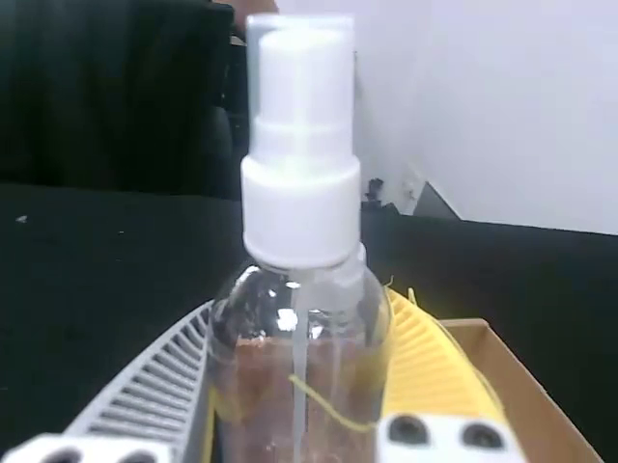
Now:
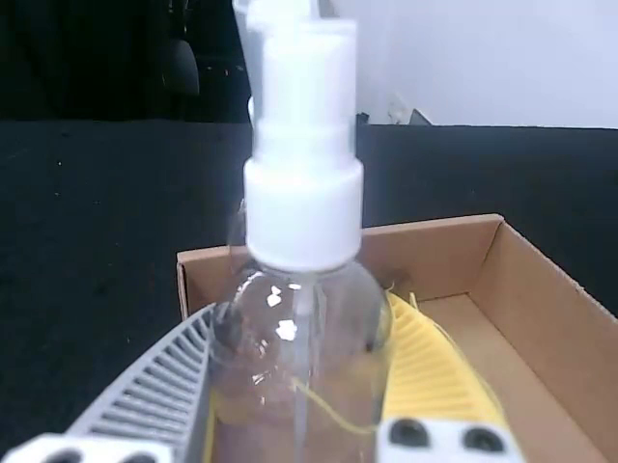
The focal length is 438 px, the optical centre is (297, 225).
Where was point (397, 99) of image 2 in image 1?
[410, 170]
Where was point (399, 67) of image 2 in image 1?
[414, 142]
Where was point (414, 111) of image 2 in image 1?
[426, 184]
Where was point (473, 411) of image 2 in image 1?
on the gripper
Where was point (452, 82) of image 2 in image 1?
[463, 163]
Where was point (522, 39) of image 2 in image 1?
[530, 134]
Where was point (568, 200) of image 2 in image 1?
[554, 300]
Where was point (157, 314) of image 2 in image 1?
hidden
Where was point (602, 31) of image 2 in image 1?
[603, 137]
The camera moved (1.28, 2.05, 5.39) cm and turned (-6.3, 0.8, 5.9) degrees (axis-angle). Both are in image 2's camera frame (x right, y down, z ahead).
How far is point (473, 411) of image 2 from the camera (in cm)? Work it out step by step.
Same point in image 1: it moves with the camera, so can't triangulate
Depth by eye ≈ 8.4 cm
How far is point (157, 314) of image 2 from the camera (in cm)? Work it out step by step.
Same point in image 1: hidden, so can't triangulate
Depth by eye ≈ 22.7 cm
